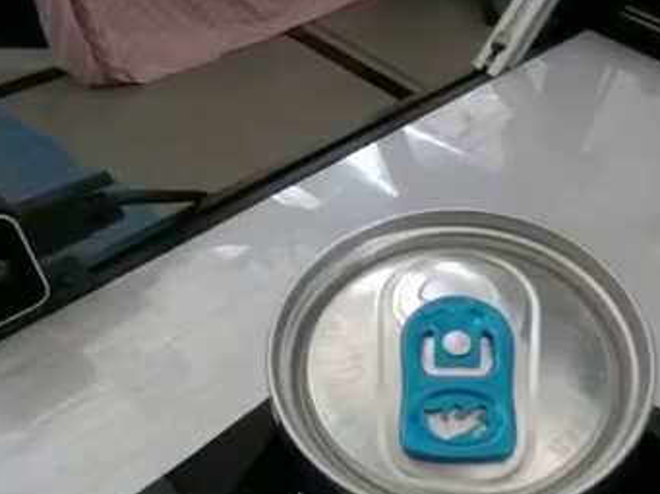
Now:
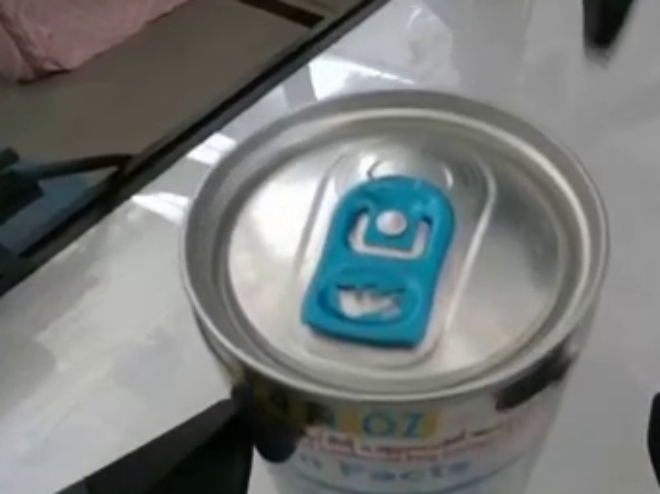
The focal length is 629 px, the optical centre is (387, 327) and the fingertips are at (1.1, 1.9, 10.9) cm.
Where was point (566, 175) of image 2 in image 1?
[621, 309]
